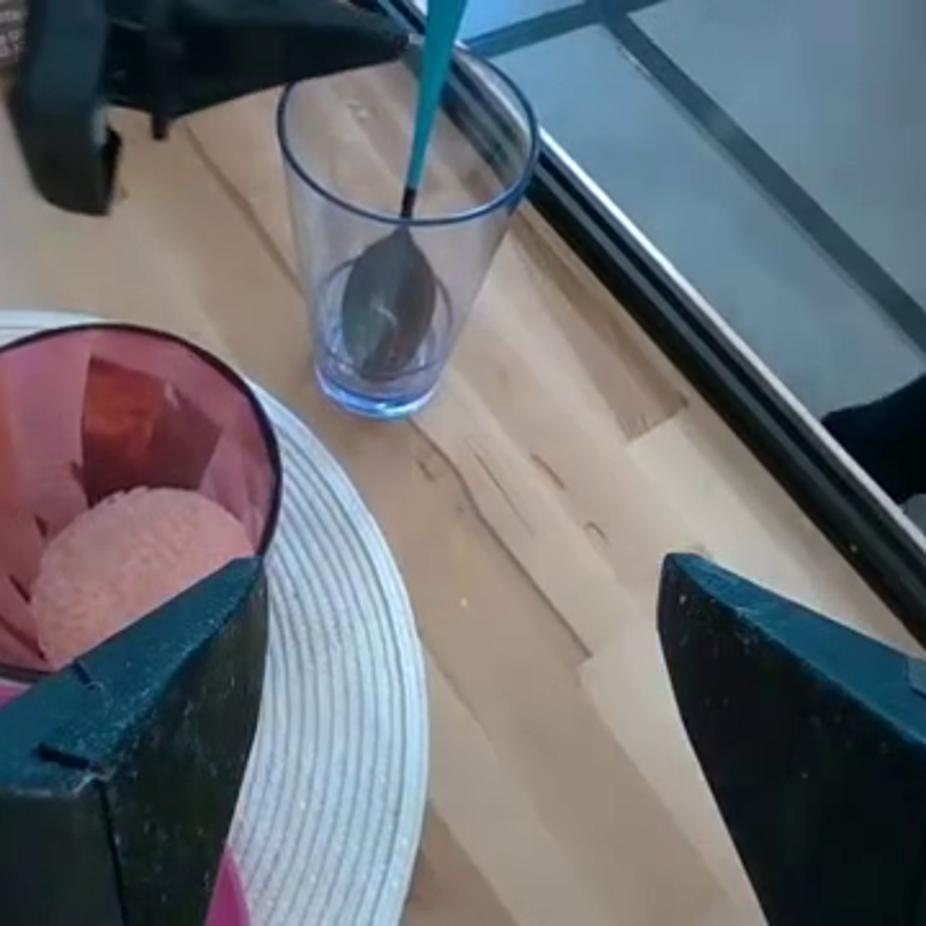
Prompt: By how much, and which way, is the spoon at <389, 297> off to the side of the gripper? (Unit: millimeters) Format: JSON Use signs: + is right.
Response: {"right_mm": -18}

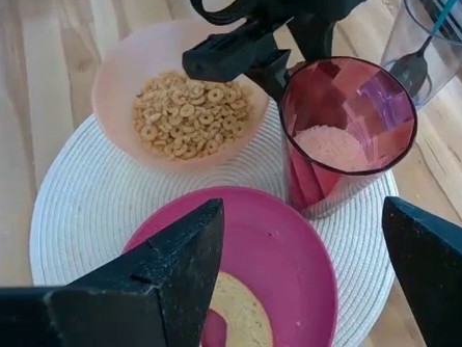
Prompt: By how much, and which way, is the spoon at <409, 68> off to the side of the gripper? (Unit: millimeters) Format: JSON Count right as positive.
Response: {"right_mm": 110}

